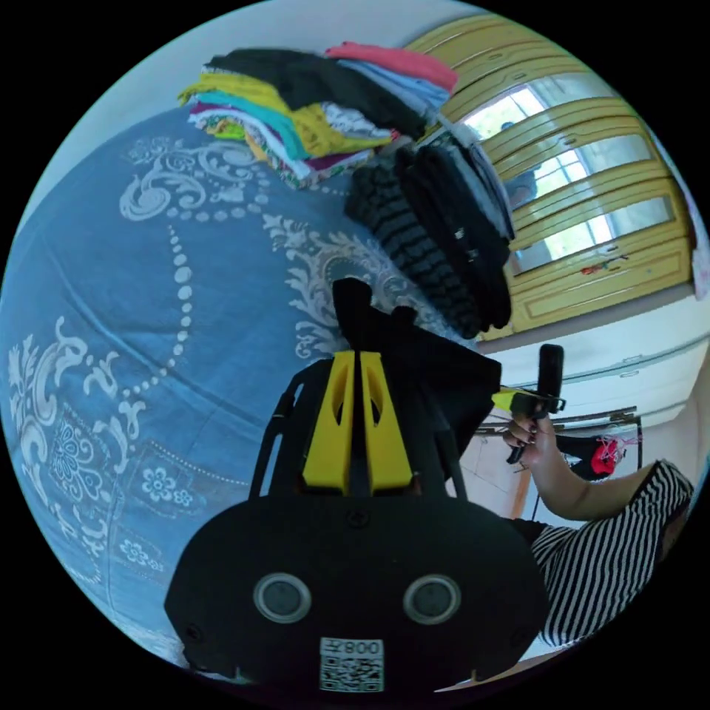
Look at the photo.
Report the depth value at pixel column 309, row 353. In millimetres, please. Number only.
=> 276
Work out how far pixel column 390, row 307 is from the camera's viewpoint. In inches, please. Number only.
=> 14.9
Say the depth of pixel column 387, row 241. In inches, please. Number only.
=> 14.7
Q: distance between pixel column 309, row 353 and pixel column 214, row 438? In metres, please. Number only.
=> 0.160
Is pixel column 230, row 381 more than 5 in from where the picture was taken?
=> Yep
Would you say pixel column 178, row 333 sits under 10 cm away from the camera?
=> Nope
